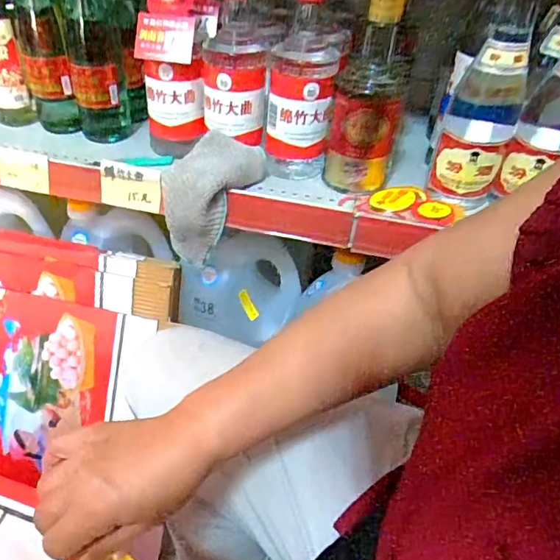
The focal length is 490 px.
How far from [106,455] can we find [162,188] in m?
0.347

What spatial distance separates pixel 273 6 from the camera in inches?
26.19

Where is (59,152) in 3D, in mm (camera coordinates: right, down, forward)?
(-301, -173, 663)

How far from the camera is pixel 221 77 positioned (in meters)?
0.584

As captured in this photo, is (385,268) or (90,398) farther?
(90,398)

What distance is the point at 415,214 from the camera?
576mm

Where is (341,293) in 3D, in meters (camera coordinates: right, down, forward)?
(0.046, 0.012, 0.390)

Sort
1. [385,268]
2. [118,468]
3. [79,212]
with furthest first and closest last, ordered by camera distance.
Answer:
[79,212]
[385,268]
[118,468]

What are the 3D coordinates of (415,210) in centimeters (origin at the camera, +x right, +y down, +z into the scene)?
(15.2, -7.8, 58.5)

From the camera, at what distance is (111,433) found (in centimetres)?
34.2

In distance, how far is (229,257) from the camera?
69.7cm

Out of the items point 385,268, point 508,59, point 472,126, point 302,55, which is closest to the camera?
point 385,268

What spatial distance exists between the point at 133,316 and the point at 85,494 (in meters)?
0.387

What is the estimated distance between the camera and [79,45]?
669mm

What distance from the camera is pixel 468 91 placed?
1.993 feet

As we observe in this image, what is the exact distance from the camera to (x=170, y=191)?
1.891 ft

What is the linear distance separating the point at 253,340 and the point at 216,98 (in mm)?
337

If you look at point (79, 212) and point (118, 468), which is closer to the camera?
point (118, 468)

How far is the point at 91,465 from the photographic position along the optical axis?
0.315 meters

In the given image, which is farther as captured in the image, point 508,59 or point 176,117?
point 176,117

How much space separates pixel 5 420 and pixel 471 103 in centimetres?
76.1

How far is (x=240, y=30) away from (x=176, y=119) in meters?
0.128

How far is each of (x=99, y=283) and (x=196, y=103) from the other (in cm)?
27.0
